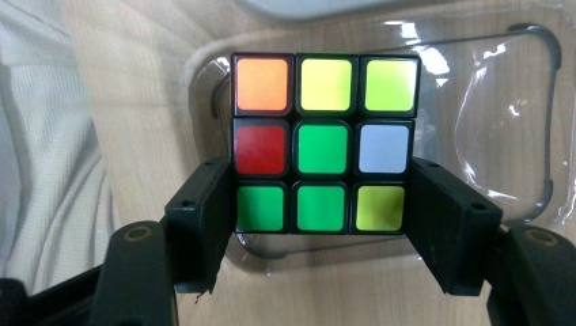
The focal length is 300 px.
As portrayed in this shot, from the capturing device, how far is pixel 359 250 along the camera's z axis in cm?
16.8

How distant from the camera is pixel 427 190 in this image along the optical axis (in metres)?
0.085

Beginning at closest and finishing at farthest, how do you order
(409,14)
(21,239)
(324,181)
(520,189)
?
1. (324,181)
2. (409,14)
3. (520,189)
4. (21,239)

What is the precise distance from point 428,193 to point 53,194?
0.255 metres

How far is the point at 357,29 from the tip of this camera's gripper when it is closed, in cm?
8.0

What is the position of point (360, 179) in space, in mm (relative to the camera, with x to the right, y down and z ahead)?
(23, 5, 93)

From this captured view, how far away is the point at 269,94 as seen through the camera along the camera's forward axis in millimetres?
87

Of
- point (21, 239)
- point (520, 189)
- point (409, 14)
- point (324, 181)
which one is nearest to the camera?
point (324, 181)

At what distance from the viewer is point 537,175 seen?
0.523 feet

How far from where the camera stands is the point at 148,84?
146 millimetres

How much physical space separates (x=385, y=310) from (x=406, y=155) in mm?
127

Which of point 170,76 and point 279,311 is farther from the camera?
point 279,311

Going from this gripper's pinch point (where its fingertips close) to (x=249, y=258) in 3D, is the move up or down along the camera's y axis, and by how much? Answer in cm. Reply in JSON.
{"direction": "down", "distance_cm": 4.8}

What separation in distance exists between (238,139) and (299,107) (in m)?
0.021

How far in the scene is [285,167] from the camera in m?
0.092

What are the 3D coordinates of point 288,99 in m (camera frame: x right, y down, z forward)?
(0.000, -0.019, 0.088)

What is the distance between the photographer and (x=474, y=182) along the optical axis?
16.0 cm

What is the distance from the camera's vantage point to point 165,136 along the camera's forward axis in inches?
5.97

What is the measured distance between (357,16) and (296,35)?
0.100ft

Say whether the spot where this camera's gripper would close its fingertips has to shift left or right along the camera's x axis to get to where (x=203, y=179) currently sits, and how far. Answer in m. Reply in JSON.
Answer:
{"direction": "left", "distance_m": 0.033}

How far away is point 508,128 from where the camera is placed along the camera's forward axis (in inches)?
6.03

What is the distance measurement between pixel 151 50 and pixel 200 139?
48 millimetres

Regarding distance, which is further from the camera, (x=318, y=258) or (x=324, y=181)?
(x=318, y=258)

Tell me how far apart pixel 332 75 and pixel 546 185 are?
0.154 metres

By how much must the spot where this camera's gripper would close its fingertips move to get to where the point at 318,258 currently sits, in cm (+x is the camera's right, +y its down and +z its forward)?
(0.9, 4.8, 5.6)

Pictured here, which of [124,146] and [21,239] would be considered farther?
[21,239]

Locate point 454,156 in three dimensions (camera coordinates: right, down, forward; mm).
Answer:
(89, -3, 156)
